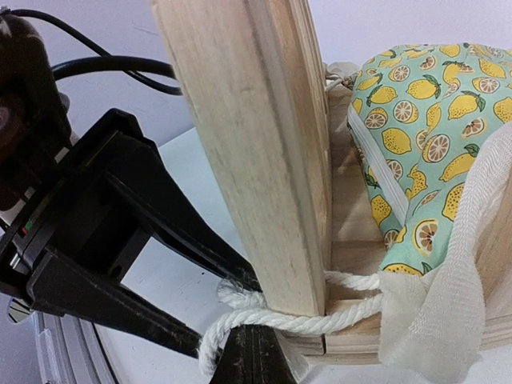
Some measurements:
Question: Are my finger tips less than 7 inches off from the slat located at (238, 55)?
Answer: Yes.

